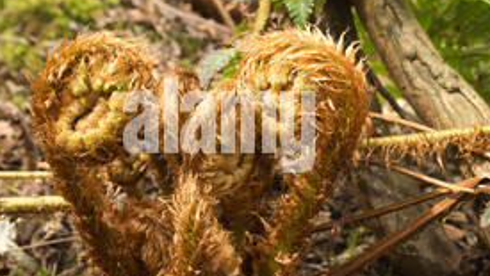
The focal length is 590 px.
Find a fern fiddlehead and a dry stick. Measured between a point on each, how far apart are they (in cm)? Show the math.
Fern fiddlehead: at (211, 184), depth ≈ 23.8 cm
Dry stick: at (391, 239), depth ≈ 28.7 cm
Gap across the image ≈ 9.2 cm
Depth gap = 28.7 - 23.8 = 4.9 cm
Straight-line distance = √(gap across the image² + depth gap²) = √(9.2² + 4.9²) = 10.4 cm
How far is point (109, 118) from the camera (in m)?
0.230
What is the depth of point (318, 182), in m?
0.242
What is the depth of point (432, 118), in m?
0.303
